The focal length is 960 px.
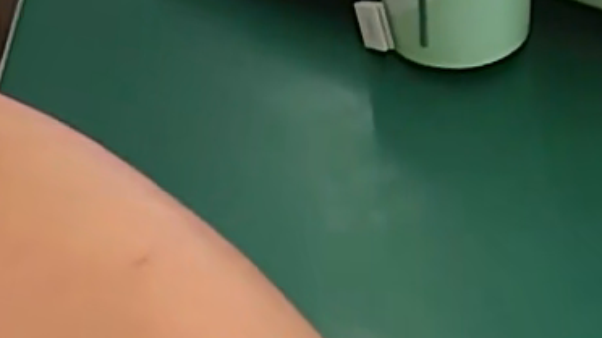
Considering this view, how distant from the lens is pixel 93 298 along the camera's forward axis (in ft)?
0.792

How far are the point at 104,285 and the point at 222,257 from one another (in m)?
0.034

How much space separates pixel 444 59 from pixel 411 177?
6.4 centimetres

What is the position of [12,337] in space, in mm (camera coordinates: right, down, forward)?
(-71, 41, 245)

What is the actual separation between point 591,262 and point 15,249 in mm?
214

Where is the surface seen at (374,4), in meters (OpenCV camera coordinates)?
(0.031, -0.069, 0.397)

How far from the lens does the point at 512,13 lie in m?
0.373

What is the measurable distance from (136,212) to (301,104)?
6.56 inches

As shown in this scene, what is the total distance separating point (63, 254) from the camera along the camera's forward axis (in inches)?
9.64

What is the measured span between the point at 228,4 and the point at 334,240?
0.513ft

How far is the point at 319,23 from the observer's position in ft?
1.405

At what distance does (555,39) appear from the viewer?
393 millimetres

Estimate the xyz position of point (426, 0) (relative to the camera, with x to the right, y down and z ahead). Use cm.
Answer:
(4.9, -6.6, 37.1)

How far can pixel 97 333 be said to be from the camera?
238 mm

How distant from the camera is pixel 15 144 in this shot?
274 mm

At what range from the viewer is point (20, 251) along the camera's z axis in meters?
0.246

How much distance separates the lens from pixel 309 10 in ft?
1.409
